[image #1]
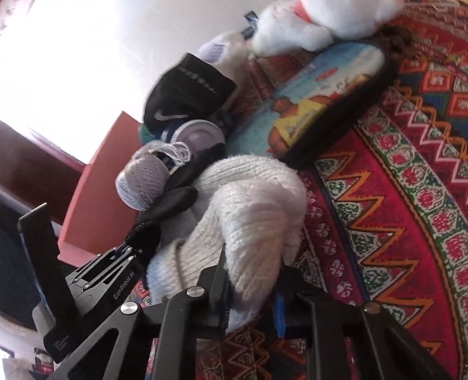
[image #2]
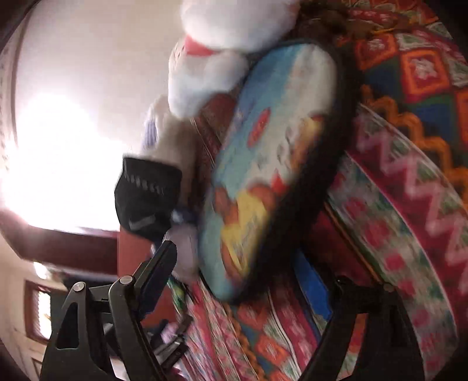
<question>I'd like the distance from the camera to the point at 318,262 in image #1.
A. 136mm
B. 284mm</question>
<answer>A</answer>
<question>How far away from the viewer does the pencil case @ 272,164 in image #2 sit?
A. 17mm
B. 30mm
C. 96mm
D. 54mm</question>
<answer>C</answer>
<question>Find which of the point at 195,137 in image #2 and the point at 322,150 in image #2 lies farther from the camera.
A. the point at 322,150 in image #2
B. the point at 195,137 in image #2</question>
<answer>B</answer>
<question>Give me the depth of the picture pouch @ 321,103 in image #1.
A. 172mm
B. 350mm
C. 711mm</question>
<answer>A</answer>
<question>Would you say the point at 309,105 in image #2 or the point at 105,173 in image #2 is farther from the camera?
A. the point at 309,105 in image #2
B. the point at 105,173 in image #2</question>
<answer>B</answer>
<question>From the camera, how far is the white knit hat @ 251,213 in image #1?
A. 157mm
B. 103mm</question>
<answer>B</answer>
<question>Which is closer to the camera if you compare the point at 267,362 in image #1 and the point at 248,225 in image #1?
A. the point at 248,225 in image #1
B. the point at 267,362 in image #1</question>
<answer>A</answer>
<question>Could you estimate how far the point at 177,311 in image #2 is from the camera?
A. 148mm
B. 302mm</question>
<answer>B</answer>
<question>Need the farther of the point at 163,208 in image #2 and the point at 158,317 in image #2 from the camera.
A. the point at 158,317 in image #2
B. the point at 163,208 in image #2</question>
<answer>A</answer>
